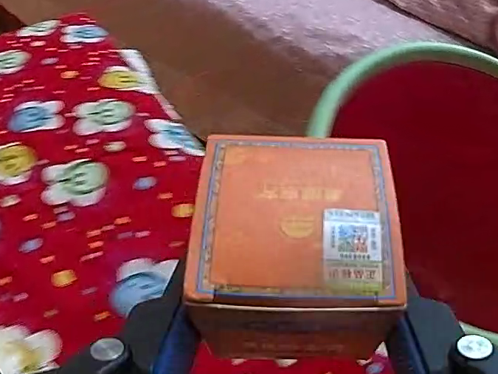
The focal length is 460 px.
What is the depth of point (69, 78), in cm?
30.5
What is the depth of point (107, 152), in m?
0.257
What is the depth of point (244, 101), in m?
0.728
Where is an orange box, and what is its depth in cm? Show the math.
Location: (296, 259)
Endpoints: (189, 246), (401, 246)
Size in the image = 401 − 189 = 212 px
True size ≈ 4.3 cm
Depth = focal length × true size ÷ size in the image = 460 × 4.3 ÷ 212 = 9.3 cm
